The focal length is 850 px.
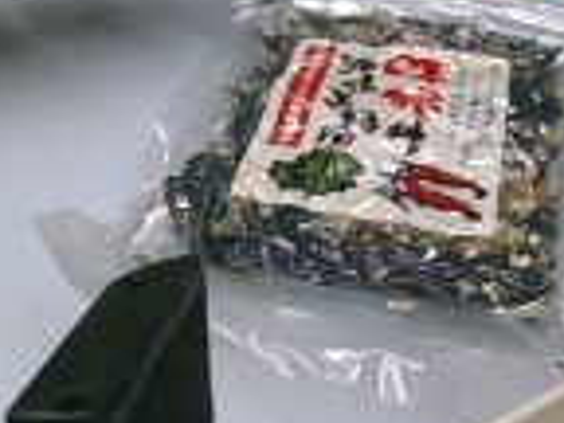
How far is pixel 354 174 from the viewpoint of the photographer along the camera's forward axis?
1.082ft

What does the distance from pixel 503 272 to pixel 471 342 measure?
0.030 m

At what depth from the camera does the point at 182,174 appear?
33.2 centimetres

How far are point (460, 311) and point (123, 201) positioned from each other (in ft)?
0.470

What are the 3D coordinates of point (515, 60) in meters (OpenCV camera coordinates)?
(0.113, -0.073, 0.405)

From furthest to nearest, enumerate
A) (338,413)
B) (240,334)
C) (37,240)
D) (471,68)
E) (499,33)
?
(499,33), (471,68), (37,240), (240,334), (338,413)

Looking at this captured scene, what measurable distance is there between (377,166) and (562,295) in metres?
0.089

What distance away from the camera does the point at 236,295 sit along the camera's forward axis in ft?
0.994

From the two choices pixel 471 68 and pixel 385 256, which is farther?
pixel 471 68

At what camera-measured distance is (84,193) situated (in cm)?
35.2

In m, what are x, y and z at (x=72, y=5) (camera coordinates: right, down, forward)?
(-0.112, -0.111, 0.482)

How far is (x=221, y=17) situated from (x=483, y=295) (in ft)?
0.825

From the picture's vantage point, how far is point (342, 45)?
416 mm

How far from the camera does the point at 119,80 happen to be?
42.0 centimetres

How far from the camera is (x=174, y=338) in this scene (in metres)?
0.087

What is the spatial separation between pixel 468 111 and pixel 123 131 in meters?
0.151

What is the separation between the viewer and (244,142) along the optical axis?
34.7cm

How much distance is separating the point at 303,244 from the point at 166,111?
120 mm

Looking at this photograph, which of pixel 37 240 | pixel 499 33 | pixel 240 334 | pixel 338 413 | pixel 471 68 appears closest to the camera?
pixel 338 413

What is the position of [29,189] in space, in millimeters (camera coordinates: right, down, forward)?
(-100, -8, 354)

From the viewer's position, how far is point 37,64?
43.2 cm

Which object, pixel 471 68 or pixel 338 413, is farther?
pixel 471 68

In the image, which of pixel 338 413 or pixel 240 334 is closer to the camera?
pixel 338 413
